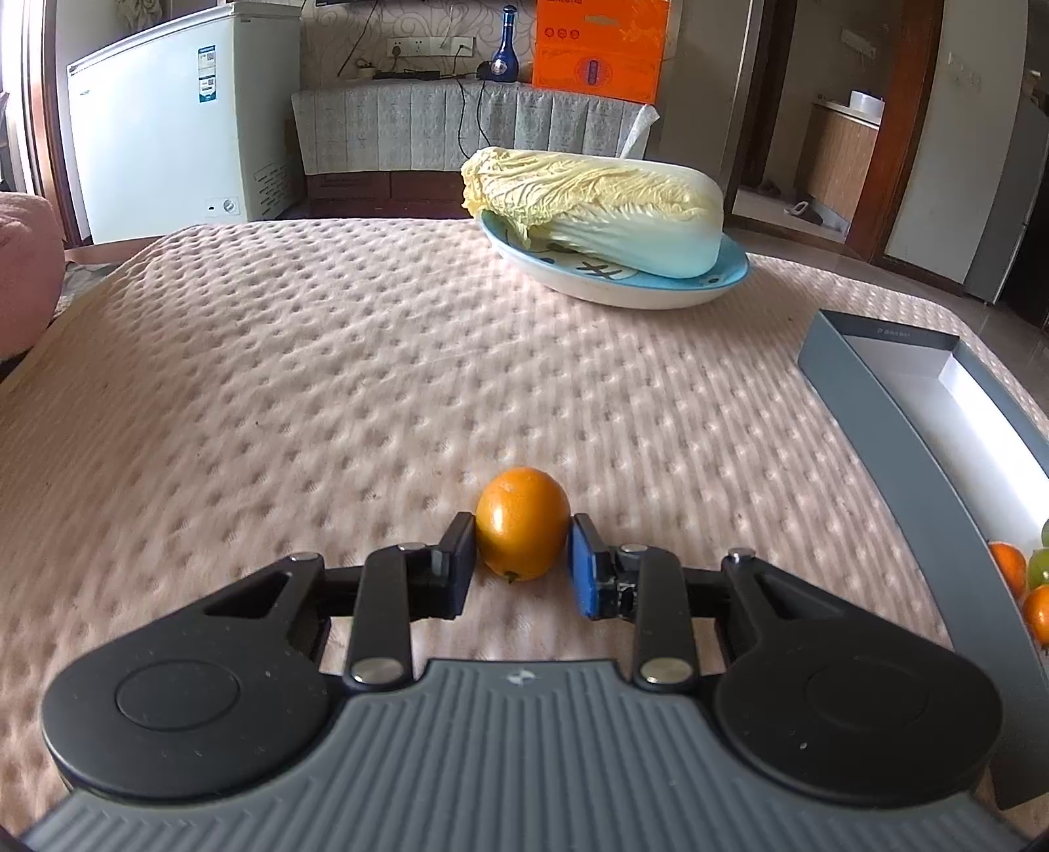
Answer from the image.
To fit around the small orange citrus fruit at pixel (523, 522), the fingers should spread 2.8 cm.
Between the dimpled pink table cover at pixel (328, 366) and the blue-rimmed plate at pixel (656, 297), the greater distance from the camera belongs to the blue-rimmed plate.
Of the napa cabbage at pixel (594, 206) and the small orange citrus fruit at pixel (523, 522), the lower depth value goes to the small orange citrus fruit.
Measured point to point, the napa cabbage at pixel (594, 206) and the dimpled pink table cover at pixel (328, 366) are 19.9 cm apart.
